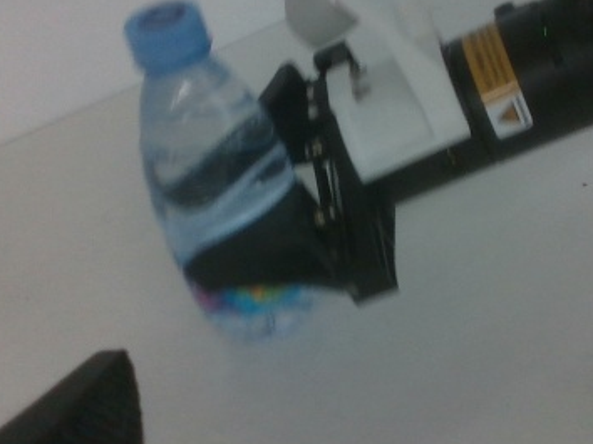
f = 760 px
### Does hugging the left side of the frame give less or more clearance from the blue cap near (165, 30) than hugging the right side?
less

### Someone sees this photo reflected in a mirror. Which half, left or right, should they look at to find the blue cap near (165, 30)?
right

